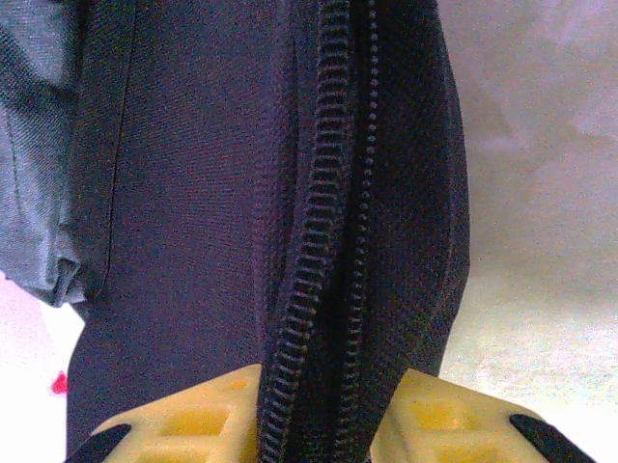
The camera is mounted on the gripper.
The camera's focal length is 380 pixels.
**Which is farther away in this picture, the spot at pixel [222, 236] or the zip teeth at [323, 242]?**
The spot at pixel [222, 236]

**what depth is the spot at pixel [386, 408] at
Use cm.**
6.7 cm

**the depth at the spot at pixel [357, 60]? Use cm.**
6.2 cm

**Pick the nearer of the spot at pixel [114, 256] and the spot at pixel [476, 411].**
The spot at pixel [476, 411]

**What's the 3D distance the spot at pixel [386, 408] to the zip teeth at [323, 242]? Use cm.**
3.2 cm

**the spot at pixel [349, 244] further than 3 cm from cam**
Yes

